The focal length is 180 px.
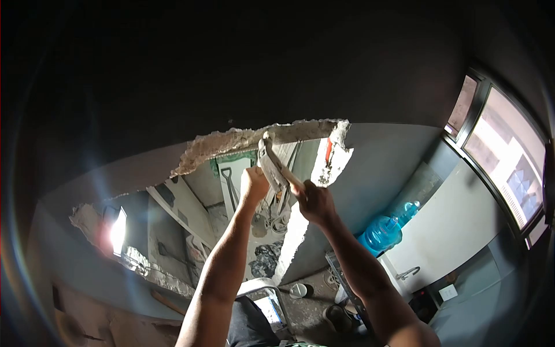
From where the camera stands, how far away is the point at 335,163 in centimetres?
66.3

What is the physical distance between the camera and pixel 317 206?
1.324 feet

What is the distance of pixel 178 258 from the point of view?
1679mm

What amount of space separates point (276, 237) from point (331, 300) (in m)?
1.30

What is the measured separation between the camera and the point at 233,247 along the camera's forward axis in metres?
0.36

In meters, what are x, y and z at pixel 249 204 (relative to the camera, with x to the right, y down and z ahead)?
(-0.087, 0.048, 0.408)

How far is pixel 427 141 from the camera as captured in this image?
2.988 feet

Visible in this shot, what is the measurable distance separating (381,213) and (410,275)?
2.227ft

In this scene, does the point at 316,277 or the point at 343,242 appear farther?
the point at 316,277

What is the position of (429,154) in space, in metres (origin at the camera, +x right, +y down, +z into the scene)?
(1.076, -0.219, 1.009)

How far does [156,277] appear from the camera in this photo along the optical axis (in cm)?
76.9

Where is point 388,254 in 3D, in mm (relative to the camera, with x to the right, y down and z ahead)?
(976, 673, 1407)

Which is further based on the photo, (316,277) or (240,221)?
(316,277)

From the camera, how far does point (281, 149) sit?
234.6cm

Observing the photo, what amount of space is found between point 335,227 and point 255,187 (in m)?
0.21

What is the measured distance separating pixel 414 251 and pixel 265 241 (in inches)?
82.38

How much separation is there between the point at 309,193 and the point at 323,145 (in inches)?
12.69

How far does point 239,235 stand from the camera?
0.37 metres

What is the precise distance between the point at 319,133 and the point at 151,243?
1.60m

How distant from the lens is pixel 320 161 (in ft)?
2.30
